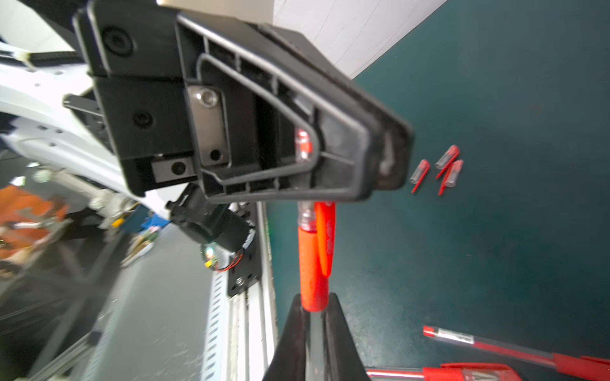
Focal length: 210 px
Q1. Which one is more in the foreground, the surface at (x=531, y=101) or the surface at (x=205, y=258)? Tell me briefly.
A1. The surface at (x=531, y=101) is closest.

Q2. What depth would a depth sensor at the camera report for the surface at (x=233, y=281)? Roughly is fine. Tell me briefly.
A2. Maybe 36 cm.

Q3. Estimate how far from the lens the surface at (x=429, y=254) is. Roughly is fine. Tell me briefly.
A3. Approximately 24 cm.

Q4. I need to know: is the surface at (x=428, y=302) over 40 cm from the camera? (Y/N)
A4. N

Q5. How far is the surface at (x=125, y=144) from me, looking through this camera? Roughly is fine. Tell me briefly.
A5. Somewhere near 9 cm.

